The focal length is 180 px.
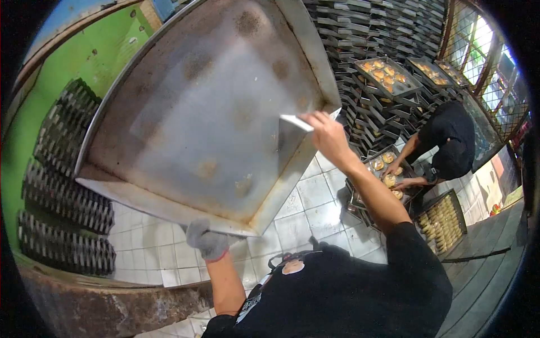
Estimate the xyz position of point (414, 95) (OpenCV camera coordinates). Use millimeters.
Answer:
(1146, -605, 931)

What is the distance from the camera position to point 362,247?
1263 mm

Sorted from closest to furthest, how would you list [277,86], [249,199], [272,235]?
[277,86] < [249,199] < [272,235]

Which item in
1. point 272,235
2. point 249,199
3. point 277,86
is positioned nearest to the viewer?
point 277,86

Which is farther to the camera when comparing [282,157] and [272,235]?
[272,235]

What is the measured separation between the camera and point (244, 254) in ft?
4.945

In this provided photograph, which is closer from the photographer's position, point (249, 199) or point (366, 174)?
point (366, 174)

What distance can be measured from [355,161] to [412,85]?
130.4 centimetres

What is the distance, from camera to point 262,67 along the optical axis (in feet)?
1.016

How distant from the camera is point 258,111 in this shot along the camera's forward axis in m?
0.351

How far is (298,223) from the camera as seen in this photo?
1508mm

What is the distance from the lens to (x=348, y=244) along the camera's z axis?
1325 mm

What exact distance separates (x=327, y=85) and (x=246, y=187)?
0.354m

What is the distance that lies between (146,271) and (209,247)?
88.87 inches

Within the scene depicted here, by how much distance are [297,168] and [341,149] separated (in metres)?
0.142

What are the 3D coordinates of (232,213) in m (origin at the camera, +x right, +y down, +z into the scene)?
(-0.091, 0.103, 0.416)

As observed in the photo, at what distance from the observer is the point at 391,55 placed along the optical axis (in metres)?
1.234

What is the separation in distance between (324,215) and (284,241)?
17.00 inches

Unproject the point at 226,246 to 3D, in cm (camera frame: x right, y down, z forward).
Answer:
(-9.2, 15.9, 34.1)

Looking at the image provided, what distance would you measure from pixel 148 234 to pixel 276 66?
7.922 feet

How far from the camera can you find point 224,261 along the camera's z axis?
33.3cm

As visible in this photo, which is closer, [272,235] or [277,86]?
[277,86]

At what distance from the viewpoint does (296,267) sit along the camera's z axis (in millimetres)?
371
